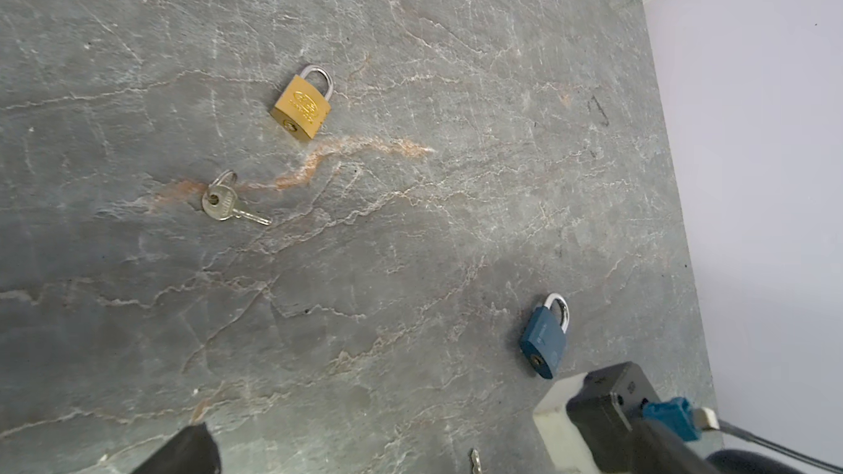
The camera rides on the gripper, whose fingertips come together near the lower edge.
(1) you're the gripper. is the blue padlock at (x=543, y=340) less than 410 millimetres from your fingertips? (Y/N)
Solution: Y
(2) Which direction, left or right, aligns the end effector with the brass padlock at (x=300, y=112)?
Solution: The brass padlock at (x=300, y=112)? left.
(3) Estimate how much forward motion is left before the fingertips draw even with the brass padlock at (x=300, y=112). [mm]
Solution: Roughly 158 millimetres ahead of the tips.
